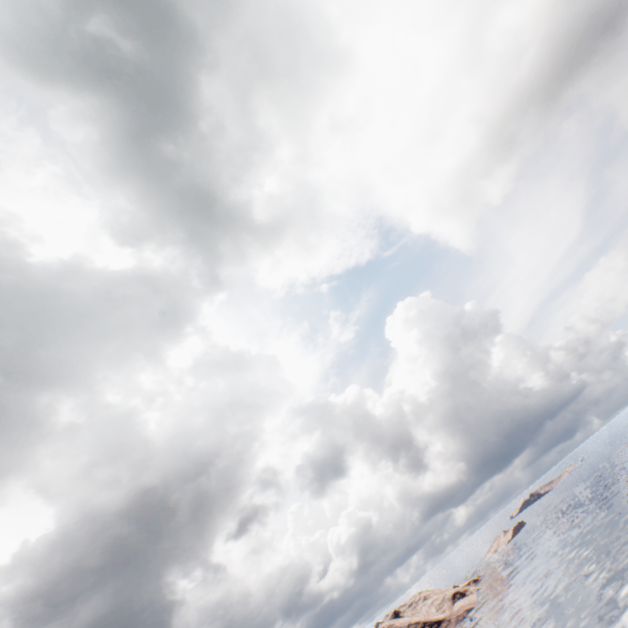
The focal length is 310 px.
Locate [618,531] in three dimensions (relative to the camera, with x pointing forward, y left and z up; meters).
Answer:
(65.25, -63.31, -45.17)

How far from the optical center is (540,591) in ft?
225

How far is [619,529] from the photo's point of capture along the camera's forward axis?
6575 centimetres

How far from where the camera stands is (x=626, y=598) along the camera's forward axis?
43406mm

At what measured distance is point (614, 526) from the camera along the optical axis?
227 feet

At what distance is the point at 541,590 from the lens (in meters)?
68.6

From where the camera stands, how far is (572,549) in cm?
7588

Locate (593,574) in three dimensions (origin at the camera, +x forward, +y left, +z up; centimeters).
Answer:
(5694, -5062, -4724)

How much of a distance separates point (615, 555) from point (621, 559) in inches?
146

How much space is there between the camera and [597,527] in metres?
77.0

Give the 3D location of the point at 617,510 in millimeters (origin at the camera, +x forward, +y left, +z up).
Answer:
(76500, -73990, -47932)

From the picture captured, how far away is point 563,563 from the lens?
72.4 metres

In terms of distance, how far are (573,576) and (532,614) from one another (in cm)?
1111

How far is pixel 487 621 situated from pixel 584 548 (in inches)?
1163

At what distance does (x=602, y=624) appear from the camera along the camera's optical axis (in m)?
42.2
